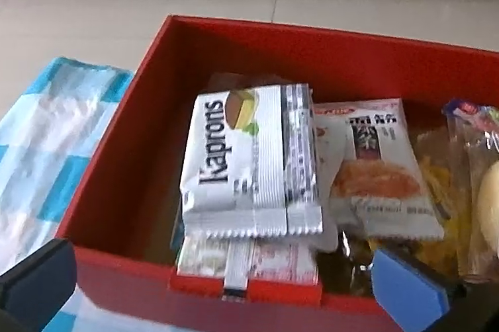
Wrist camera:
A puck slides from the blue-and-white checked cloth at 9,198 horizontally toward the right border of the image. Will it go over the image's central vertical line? yes
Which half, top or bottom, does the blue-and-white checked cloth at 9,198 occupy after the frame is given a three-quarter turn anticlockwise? top
